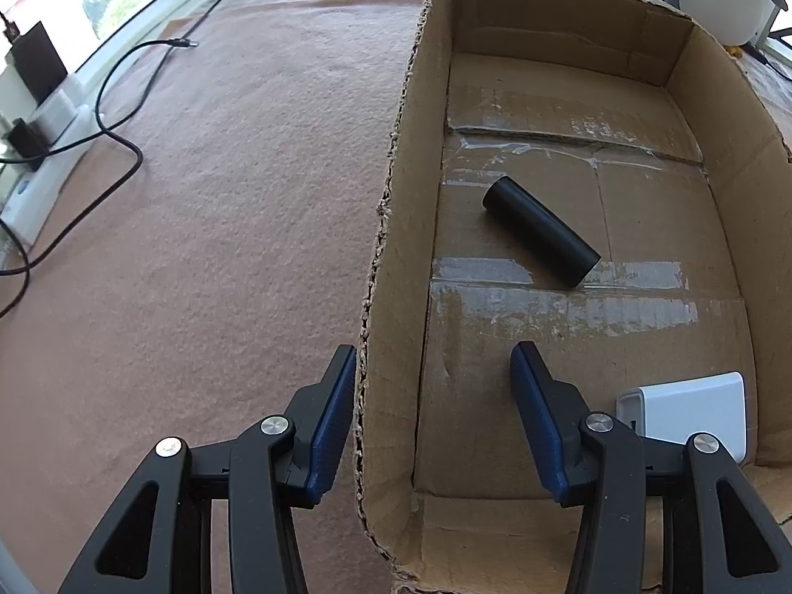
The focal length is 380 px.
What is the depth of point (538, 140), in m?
0.178
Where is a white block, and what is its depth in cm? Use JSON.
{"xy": [695, 412], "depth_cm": 9.5}
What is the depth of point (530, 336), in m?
0.133
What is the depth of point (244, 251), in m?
0.155
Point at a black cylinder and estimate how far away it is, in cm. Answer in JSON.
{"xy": [539, 231], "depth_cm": 14.1}
